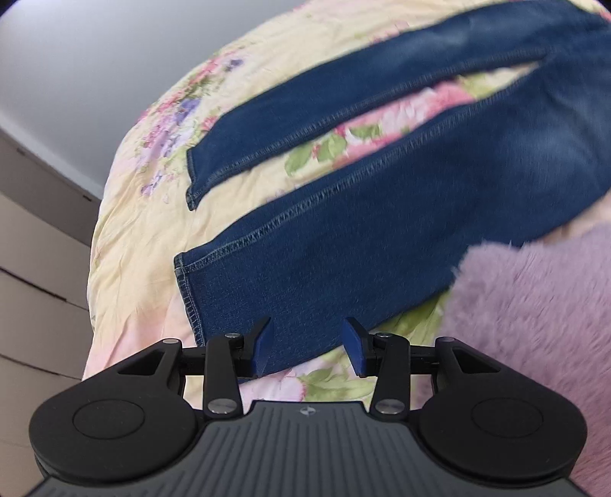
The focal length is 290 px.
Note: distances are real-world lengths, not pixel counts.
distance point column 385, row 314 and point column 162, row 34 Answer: approximately 222 cm
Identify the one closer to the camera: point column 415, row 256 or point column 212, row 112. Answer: point column 415, row 256
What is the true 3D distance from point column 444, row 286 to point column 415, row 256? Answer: approximately 4 cm
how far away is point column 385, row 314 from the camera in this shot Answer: approximately 22 cm
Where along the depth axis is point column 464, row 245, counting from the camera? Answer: approximately 22 cm
